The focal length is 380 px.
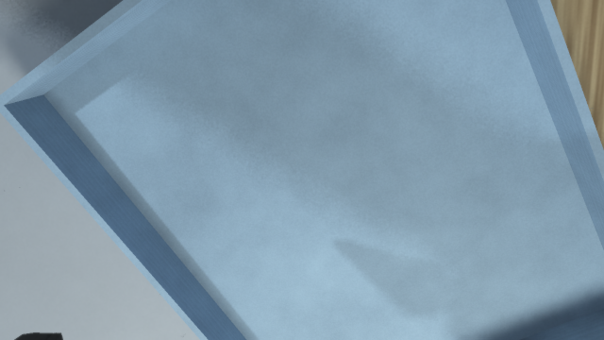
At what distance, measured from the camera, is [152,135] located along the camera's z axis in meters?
0.184

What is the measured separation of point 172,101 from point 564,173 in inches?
7.40

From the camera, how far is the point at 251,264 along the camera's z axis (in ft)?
0.685

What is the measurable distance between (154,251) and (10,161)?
0.088 m

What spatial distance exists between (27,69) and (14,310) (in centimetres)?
15.2

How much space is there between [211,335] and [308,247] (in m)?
0.069

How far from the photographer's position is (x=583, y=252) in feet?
0.639

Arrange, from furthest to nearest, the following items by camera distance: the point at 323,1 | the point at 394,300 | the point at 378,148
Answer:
the point at 394,300
the point at 378,148
the point at 323,1

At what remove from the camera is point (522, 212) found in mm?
189

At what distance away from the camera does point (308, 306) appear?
0.712ft

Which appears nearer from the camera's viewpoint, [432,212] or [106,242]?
[432,212]

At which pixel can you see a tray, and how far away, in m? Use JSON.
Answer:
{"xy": [335, 164], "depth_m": 0.185}

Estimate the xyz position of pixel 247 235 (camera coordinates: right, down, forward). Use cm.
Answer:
(-2.9, 3.5, 20.2)

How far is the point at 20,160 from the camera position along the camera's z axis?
197mm

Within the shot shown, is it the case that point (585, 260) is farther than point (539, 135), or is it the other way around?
point (585, 260)

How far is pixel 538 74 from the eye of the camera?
161 mm

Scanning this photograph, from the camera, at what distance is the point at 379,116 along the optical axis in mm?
175

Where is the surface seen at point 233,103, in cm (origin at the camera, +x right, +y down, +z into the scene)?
(-3.2, -3.1, 17.6)
